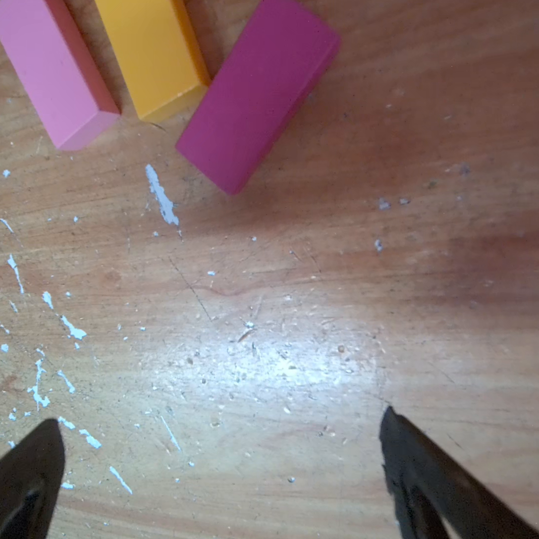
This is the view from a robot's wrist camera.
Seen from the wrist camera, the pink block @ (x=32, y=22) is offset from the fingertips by 8.0 centimetres to the left.
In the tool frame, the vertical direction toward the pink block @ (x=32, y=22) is up.
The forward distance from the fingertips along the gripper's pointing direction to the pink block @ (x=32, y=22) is 9.9 centimetres.
